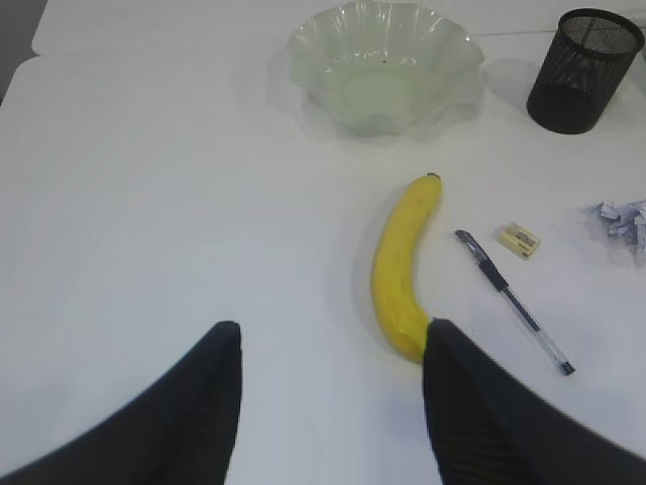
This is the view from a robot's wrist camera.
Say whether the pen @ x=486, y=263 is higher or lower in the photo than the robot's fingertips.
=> Higher.
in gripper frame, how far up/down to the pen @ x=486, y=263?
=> Down: 11.7 cm.
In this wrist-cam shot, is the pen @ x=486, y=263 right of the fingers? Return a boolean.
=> True
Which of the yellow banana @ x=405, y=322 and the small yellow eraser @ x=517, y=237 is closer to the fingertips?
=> The yellow banana.
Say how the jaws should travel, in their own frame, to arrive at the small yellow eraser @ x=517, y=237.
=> Right: 17.3 cm / down: 10.1 cm / forward: 32.3 cm.
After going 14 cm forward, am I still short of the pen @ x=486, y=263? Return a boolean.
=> True
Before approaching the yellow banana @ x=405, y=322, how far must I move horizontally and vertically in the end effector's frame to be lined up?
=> Right: 6.0 cm / down: 13.4 cm.
